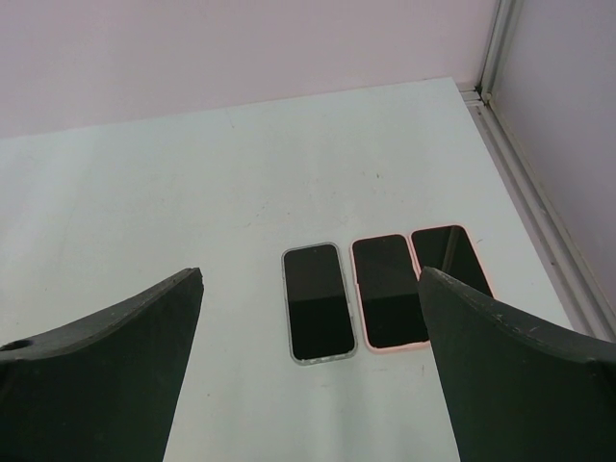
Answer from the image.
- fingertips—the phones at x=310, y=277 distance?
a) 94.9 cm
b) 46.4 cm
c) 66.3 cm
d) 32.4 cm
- d
